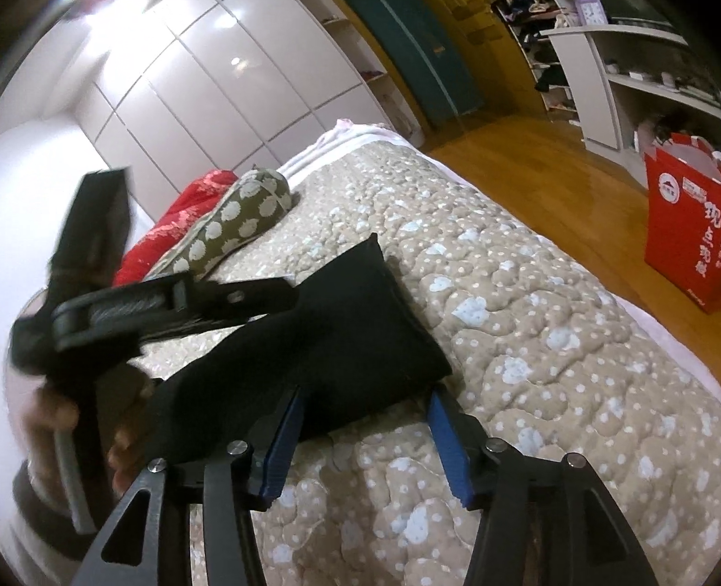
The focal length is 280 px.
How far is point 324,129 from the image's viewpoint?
1.85m

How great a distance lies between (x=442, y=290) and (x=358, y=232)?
118 millimetres

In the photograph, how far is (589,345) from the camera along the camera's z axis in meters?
0.09

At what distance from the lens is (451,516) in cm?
7.1

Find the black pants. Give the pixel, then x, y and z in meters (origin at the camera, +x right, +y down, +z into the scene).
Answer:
(339, 334), at (-0.010, 0.020, 0.139)

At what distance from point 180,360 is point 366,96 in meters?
2.09

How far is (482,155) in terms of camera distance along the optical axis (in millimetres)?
1555

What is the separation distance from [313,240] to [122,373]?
0.21 metres

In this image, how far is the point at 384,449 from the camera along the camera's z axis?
0.11 meters

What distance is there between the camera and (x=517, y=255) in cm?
14.7

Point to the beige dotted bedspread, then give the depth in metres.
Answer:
(519, 342), 0.108 metres

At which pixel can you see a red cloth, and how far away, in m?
(174,223), 0.895 m

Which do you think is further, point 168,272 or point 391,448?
point 168,272

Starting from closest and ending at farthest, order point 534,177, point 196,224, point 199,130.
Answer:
point 196,224, point 534,177, point 199,130

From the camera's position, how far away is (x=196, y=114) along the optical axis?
1.60 m

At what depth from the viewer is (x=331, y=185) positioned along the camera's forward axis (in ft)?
1.50

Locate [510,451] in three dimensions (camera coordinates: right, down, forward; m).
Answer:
(0.044, 0.044, 0.064)

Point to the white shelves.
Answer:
(635, 84)

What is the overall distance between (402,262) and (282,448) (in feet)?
0.45

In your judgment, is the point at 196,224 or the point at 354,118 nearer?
the point at 196,224

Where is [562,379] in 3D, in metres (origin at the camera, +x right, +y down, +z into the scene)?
(0.079, 0.032, 0.086)
